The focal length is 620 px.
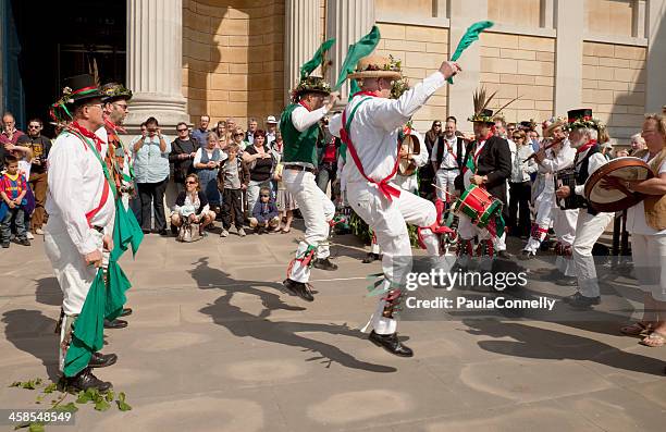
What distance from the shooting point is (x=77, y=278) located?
404 centimetres

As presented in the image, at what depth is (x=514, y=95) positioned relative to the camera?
614 inches

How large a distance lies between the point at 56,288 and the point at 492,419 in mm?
5380

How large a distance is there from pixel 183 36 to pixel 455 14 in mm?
6372

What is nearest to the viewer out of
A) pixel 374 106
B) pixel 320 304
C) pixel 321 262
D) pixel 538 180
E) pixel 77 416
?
pixel 77 416

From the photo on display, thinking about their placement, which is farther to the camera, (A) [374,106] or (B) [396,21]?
(B) [396,21]

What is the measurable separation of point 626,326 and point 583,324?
0.35 meters

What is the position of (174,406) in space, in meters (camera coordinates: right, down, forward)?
(-0.98, 1.17, 3.81)

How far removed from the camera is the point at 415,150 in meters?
8.05

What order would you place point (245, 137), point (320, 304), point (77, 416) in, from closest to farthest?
point (77, 416)
point (320, 304)
point (245, 137)

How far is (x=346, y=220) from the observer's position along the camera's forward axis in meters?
10.6

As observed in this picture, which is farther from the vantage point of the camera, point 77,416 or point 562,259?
point 562,259

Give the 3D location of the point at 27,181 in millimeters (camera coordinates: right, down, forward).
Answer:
(-5114, -583, 10367)

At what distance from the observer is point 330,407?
381cm

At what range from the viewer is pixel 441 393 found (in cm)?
402

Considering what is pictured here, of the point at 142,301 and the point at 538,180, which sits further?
the point at 538,180

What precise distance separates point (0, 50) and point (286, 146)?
9.24m

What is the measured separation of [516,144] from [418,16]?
4661mm

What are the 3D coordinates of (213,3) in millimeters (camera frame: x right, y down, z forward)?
(-2857, -5087, 14836)

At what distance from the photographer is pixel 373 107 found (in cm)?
444

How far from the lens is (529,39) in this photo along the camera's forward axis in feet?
51.2

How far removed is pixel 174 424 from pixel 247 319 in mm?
2261

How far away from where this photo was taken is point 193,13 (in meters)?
14.4
